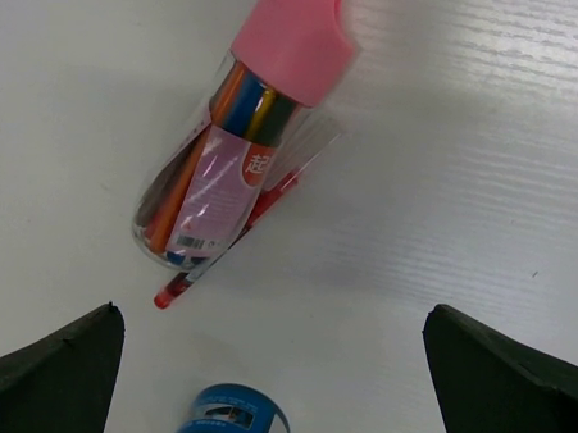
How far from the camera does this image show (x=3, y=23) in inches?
9.88

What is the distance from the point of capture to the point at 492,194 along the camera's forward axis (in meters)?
0.224

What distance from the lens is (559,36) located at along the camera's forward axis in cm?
19.9

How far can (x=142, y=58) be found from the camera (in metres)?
0.240

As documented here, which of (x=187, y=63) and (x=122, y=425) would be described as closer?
(x=187, y=63)

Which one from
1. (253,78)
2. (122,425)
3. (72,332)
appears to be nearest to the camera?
(72,332)

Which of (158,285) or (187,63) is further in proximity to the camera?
(158,285)

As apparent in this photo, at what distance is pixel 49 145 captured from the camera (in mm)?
267

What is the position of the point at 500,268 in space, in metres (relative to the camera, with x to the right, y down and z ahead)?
(0.098, 0.024, 0.234)

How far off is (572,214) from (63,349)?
0.207 meters

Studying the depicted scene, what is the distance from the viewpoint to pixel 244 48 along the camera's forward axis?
0.191 metres

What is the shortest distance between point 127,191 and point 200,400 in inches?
5.04

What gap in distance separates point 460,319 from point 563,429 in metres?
0.050

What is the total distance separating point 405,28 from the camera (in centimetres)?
21.1

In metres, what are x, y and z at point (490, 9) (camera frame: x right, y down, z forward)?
(0.079, -0.081, 0.202)

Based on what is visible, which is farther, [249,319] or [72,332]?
[249,319]

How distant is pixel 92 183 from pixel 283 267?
112 mm

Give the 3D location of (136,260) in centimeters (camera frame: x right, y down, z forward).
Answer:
(-8.5, 2.5, 27.9)

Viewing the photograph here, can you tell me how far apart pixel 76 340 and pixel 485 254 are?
0.185m

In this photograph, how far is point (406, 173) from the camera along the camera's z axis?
0.753 feet

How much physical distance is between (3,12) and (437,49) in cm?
20.8

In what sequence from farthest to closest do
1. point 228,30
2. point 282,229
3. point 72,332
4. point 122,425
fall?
1. point 122,425
2. point 282,229
3. point 228,30
4. point 72,332

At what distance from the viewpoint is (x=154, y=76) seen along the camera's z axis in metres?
0.242
